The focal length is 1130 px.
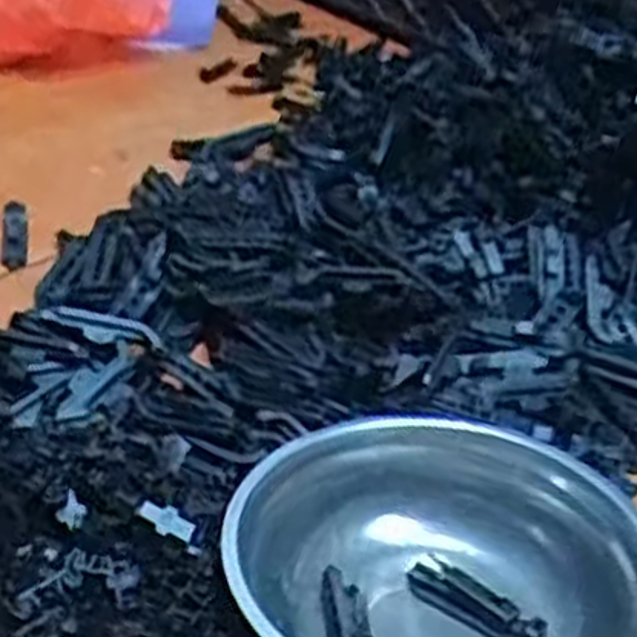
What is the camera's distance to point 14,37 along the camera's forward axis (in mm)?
1112

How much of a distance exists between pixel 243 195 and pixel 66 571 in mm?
481

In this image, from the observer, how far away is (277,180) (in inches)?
37.13

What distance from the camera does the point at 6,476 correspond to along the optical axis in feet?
1.76

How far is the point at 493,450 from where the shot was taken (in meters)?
0.61

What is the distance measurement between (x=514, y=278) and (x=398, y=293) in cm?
9.2

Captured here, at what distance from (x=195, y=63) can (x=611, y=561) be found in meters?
0.81

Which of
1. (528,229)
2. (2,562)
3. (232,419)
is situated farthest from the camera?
(528,229)

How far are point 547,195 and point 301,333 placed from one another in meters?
0.26

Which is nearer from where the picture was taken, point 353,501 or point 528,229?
point 353,501

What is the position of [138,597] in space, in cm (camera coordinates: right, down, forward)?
(-8.1, 12.5, 49.7)

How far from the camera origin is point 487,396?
680 mm

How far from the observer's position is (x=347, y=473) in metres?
0.59

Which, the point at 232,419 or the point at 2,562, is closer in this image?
the point at 2,562

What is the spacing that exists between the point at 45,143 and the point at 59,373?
0.38 meters

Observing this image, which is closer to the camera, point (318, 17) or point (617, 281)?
point (617, 281)

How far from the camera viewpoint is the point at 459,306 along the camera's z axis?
76.3 centimetres

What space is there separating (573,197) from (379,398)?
0.30 meters

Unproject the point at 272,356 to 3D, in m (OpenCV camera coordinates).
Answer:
(-0.029, 0.024, 0.709)

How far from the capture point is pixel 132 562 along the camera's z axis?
1.667 feet

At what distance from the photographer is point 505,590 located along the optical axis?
1.853ft

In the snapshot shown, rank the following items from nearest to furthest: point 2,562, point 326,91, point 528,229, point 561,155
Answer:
point 2,562 → point 528,229 → point 561,155 → point 326,91

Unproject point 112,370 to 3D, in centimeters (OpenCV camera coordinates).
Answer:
(-12.8, 3.2, 70.1)
